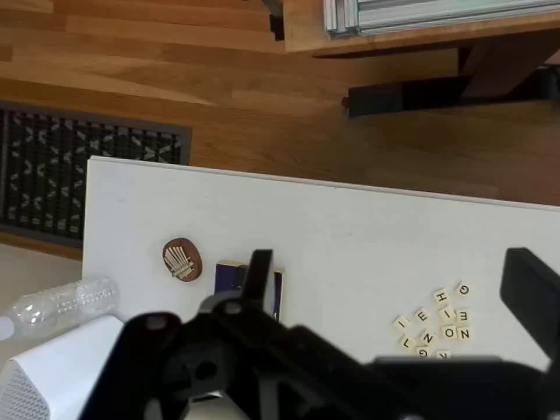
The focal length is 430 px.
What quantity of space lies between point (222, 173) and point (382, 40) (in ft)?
0.988

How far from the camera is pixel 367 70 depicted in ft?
3.843

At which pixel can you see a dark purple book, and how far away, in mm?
(225, 279), 631 mm

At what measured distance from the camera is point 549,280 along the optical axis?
126 mm

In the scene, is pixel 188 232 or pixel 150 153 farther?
pixel 150 153

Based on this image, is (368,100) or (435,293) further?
(368,100)

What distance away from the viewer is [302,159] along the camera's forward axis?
125.1 centimetres

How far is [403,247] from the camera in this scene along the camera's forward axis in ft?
1.945

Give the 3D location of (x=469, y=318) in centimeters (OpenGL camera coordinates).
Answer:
(26.1, -15.0, -57.3)

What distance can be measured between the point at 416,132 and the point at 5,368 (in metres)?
1.010

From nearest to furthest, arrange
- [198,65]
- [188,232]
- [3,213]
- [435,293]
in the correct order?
[435,293] < [188,232] < [198,65] < [3,213]

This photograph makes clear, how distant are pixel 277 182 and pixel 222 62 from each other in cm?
79.4

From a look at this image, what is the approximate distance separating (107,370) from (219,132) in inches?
49.94

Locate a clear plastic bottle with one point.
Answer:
(63, 307)

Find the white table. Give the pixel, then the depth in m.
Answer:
(337,224), 0.619 m

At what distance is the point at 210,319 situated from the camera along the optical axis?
115 mm

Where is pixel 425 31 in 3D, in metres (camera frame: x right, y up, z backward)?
(0.171, 0.209, -0.492)

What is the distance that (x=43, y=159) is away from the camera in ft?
4.966

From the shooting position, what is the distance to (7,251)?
4.925ft

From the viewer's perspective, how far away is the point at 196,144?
135.0cm
